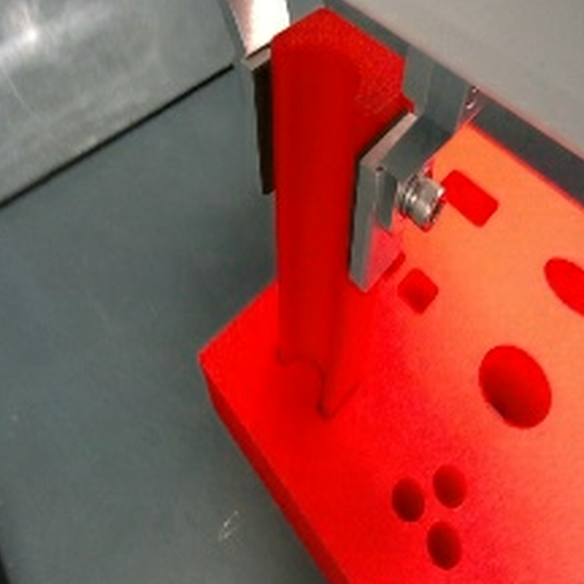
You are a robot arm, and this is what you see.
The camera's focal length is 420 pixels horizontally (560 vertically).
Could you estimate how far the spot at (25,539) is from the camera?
9.0 in

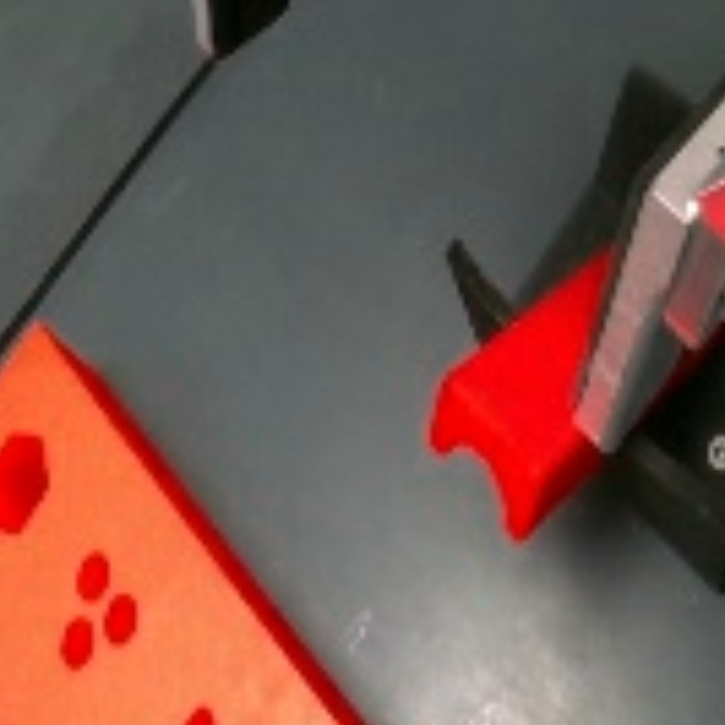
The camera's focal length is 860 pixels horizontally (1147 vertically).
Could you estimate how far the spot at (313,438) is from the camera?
15.3 in

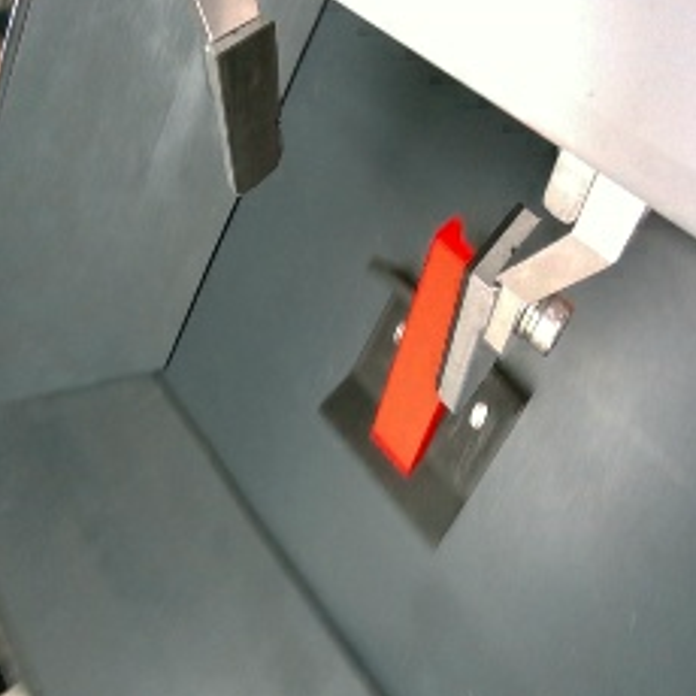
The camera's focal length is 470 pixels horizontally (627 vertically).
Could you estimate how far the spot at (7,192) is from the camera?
16.2 in

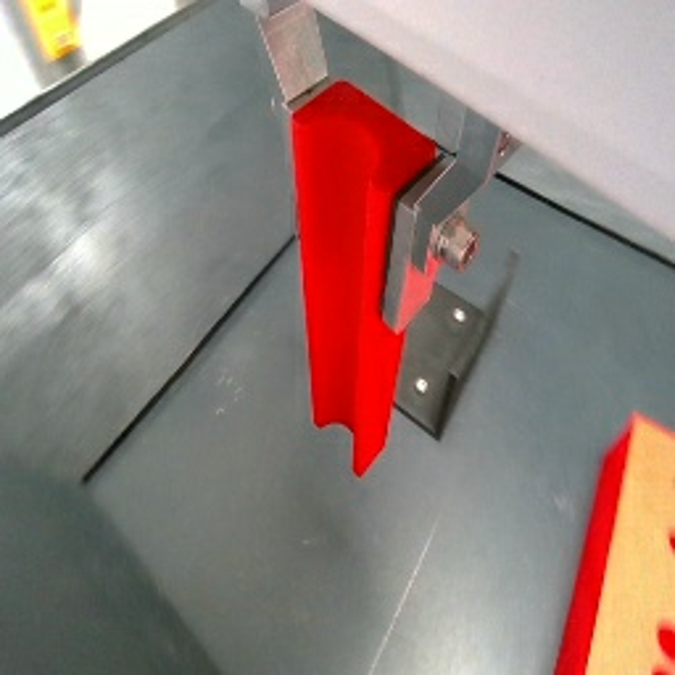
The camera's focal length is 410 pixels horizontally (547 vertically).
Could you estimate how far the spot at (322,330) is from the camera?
7.5 in

